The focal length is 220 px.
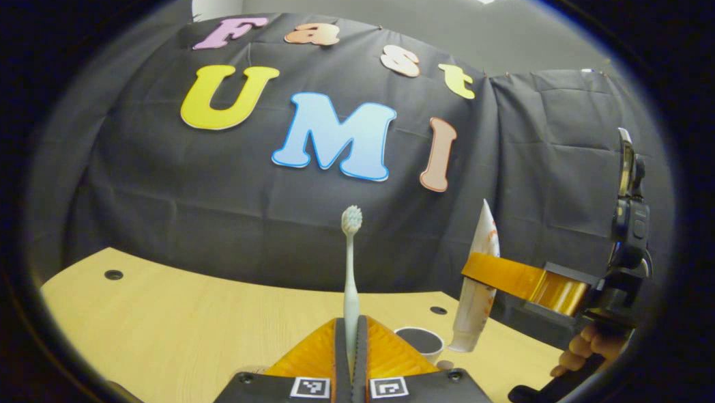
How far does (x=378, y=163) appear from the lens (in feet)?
2.532

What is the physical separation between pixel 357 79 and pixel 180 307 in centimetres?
99.2

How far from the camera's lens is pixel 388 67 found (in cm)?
80.5

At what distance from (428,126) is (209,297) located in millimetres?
1014

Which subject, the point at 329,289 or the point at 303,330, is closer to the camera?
the point at 303,330

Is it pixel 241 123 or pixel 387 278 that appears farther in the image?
pixel 387 278

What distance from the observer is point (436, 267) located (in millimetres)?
847

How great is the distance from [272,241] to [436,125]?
2.733 ft

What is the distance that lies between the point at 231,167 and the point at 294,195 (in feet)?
0.769

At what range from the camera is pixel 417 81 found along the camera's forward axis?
0.855 metres

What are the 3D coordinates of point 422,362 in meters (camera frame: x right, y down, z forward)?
(0.031, 0.082, 0.071)

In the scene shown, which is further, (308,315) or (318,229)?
(318,229)

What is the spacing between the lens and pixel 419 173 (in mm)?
827

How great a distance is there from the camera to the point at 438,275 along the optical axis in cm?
85.3

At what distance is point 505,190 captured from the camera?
0.853 meters

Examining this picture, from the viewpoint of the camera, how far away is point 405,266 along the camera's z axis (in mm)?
801

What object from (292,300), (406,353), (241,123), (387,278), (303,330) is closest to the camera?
(406,353)

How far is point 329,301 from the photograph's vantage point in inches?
21.43

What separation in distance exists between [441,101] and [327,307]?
1.063 metres

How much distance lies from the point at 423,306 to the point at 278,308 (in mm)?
459

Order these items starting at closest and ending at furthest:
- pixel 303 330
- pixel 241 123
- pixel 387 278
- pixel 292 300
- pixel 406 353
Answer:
pixel 406 353 → pixel 303 330 → pixel 292 300 → pixel 241 123 → pixel 387 278

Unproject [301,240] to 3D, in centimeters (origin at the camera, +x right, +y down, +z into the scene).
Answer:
(-18.1, 14.2, 68.1)

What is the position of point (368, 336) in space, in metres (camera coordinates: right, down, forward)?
(0.007, 0.086, 0.102)
